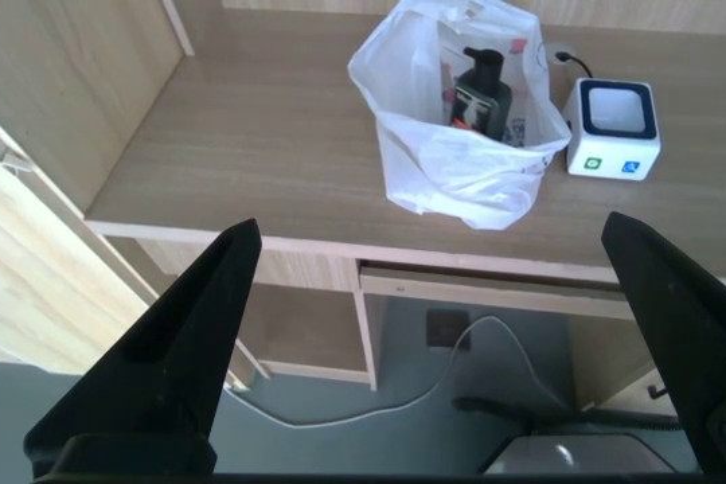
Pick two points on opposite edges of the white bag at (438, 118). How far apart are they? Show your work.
True size ≈ 21.0 cm
Opposite edges: (378, 136), (548, 87)
Size in pixels = √((548 - 378)² + (136 - 87)²) = 177 px
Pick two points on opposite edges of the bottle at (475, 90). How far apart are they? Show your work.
True size ≈ 6.4 cm
Opposite edges: (455, 86), (512, 99)
Size in pixels = √((512 - 455)² + (99 - 86)²) = 58 px
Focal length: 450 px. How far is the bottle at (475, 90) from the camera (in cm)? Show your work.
Depth = focal length · true size / size in pixels = 450 · 6.4 / 58 = 49.7 cm
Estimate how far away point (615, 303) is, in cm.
56.7
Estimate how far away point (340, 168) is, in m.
0.55
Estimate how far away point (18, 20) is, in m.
0.41
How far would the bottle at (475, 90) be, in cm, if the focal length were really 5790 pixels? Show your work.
Depth = focal length · true size / size in pixels = 5790 · 6.4 / 58 = 638.9 cm
